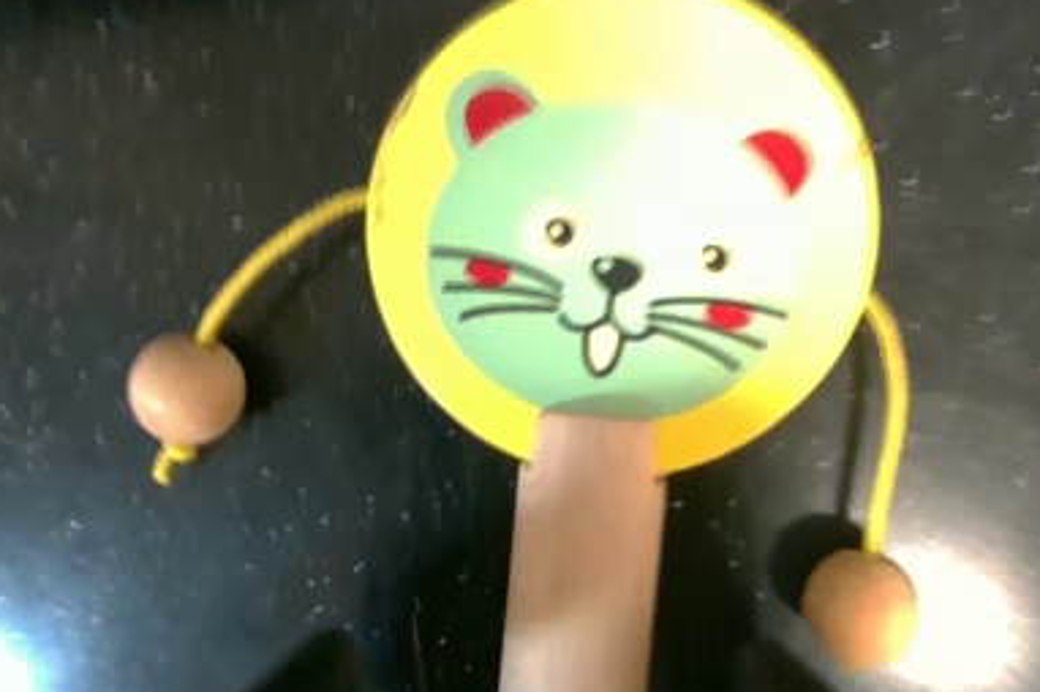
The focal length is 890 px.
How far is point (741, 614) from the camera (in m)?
0.096
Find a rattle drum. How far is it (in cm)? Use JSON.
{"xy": [619, 260], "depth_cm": 7.8}
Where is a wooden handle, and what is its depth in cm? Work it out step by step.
Position in the image: (586, 668)
Opposite edges: (505, 633), (649, 646)
Apparent size = √((649 - 505)² + (646 - 633)²) = 145 px
Physical size ≈ 1.3 cm
Depth = focal length · physical size / apparent size = 890 · 1.3 / 145 = 8.0 cm
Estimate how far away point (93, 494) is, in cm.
10.4
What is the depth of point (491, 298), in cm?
7.9
